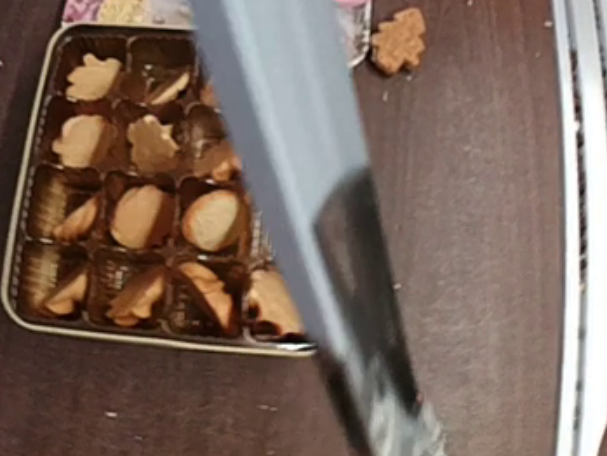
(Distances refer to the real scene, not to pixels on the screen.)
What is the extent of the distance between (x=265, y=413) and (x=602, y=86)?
0.35 m

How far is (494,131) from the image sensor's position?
39.3 cm

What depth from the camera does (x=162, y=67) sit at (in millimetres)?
340

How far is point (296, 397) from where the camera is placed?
1.135 ft

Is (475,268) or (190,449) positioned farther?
(475,268)

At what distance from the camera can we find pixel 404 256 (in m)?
0.37

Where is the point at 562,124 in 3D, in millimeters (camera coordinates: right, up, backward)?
(192, 75, -400)

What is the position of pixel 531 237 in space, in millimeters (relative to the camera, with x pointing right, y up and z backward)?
(156, -8, -381)

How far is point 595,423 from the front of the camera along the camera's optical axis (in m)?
0.36

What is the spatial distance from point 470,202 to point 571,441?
0.593 ft

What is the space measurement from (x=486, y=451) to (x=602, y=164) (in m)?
0.23

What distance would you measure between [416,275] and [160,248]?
0.526ft

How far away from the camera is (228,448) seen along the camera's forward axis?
33.7 cm

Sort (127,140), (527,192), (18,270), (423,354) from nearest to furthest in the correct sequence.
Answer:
(18,270), (127,140), (423,354), (527,192)

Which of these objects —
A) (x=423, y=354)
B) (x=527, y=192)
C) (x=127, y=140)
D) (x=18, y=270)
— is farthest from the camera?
(x=527, y=192)

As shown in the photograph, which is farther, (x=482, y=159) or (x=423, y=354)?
(x=482, y=159)

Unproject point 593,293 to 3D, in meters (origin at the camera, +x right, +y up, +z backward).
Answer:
(0.204, -0.049, -0.377)

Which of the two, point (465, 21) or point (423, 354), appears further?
point (465, 21)

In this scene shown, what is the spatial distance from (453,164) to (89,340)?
262mm

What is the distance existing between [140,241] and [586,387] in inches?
12.10

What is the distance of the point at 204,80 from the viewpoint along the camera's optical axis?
0.34 meters

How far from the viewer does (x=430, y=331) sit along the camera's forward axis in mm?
362

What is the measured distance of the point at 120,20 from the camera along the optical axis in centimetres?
36.8
